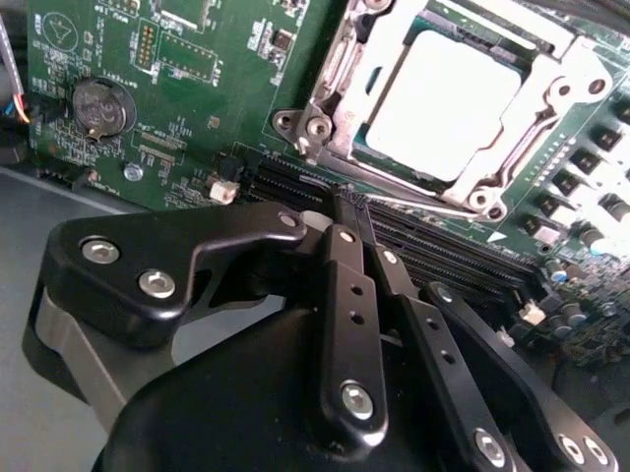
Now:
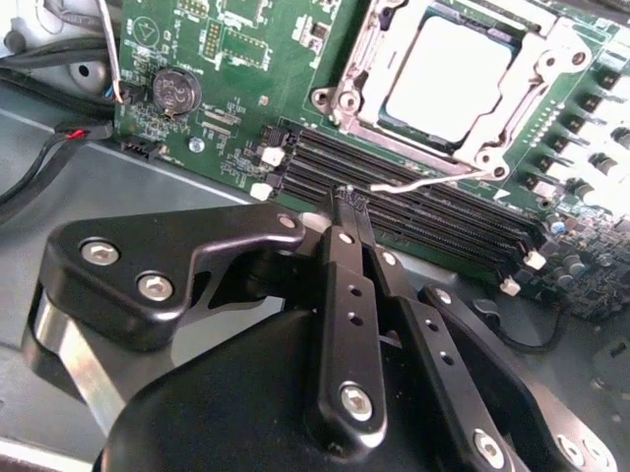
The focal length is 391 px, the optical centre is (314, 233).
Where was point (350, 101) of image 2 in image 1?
[320, 128]
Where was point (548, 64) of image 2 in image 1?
[561, 93]
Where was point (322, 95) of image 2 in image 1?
[286, 119]
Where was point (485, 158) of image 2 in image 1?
[480, 199]
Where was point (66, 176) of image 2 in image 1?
out of view
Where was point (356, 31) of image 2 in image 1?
[328, 43]
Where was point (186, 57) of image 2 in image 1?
[114, 66]
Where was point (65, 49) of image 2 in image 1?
out of view
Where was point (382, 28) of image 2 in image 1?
[359, 39]
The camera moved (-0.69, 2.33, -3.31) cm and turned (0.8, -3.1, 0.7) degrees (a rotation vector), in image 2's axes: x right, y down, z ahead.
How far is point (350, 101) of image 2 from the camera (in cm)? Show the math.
Match in image 1: (320, 128)
Lens distortion: small
Corrected for the turn = (320, 128) rotated by (-0.8, 3.1, -0.7) degrees = (340, 133)
Shift in y = 133 - 101 = 32 px
Pixels from centre = 133 - 233 = -100 px
Depth = (focal length × move down - pixels from centre × move ahead) / shift = (391 × 2.33 - (-100) × (-3.31)) / 32 = (911.03 - 331) / 32 = 580.03 / 32 = 18.1 cm
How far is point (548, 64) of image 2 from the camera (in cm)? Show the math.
Match in image 1: (561, 93)
Lens distortion: small
Corrected for the turn = (561, 93) rotated by (-0.8, 3.1, -0.7) degrees = (589, 91)
Shift in x = 589 - 548 = 41 px
Pixels from centre = 589 - 314 = 275 px
Depth = (focal length × move right - pixels from centre × move ahead) / shift = (391 × (-0.69) - 275 × (-3.31)) / 41 = (-269.79 - (-910.25)) / 41 = 640.46 / 41 = 15.6 cm
